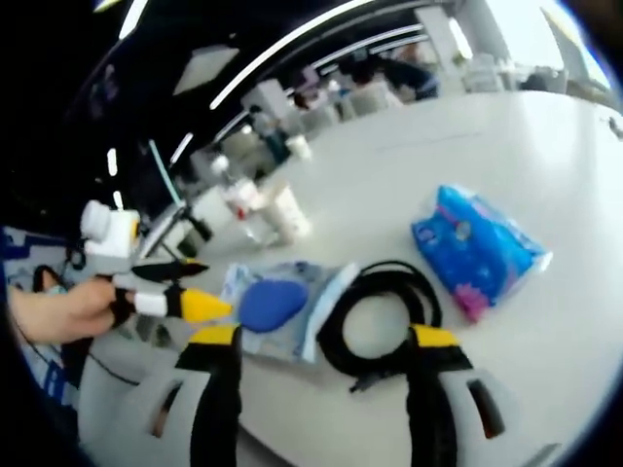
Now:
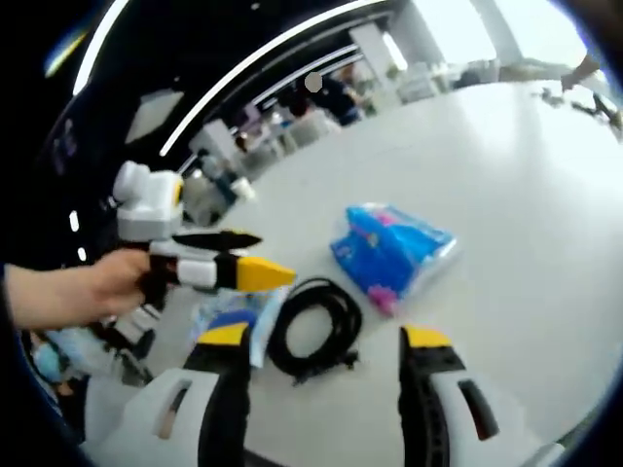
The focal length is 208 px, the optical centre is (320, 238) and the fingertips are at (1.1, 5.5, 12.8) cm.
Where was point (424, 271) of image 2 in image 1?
[520, 279]
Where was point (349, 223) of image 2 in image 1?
[438, 204]
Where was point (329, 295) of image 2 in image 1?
[406, 284]
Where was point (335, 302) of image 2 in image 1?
[412, 293]
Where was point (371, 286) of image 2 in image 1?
[460, 284]
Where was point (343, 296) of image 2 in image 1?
[422, 288]
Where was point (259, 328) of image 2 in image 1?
[318, 310]
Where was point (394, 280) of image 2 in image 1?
[486, 283]
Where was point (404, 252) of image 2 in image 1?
[502, 253]
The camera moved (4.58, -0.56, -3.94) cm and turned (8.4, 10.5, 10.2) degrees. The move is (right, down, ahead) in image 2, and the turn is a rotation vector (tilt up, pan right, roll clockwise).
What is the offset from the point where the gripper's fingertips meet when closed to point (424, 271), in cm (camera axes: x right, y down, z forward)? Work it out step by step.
In image 1: (520, 279)
Lens distortion: too large to triangulate
Depth ≈ 18.3 cm
Right of the camera ≈ 10.2 cm
Down from the camera ≈ 3.2 cm
From the fingertips = (right, down, depth) - fingertips = (10.2, 3.2, 18.3) - (1.1, 5.5, 12.8) = (9.1, -2.3, 5.5) cm
Would closing now pinch that exact spot? no
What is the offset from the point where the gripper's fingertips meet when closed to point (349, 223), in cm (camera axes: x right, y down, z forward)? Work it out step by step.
In image 1: (438, 204)
Lens distortion: too large to triangulate
Depth ≈ 25.7 cm
Right of the camera = (x - centre x) · depth / focal length = (349 - 320) · 25.7 / 208 = 3.6 cm
Down from the camera = (y - centre y) · depth / focal length = (223 - 238) · 25.7 / 208 = -1.9 cm
From the fingertips = (right, down, depth) - fingertips = (3.6, -1.9, 25.7) - (1.1, 5.5, 12.8) = (2.5, -7.4, 12.9) cm
Would closing now pinch that exact spot? no
